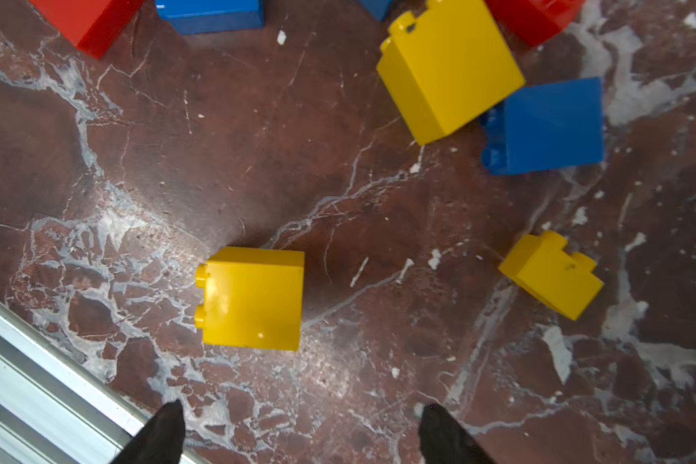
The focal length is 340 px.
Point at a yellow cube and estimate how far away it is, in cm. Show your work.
Pixel: (251, 281)
Endpoints: (204, 295), (301, 301)
Apparent size = sqrt((301 - 204)**2 + (301 - 295)**2) = 97 px
Actual size ~ 3.8 cm
Distance = focal length * actual size / apparent size = 340 * 3.8 / 97 = 13.3 cm
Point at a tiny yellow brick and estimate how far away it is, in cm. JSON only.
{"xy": [549, 272], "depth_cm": 14.1}
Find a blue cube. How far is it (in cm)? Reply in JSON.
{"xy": [546, 123], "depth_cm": 13.5}
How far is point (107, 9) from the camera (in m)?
0.139
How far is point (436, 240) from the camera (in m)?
0.157
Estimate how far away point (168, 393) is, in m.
0.170
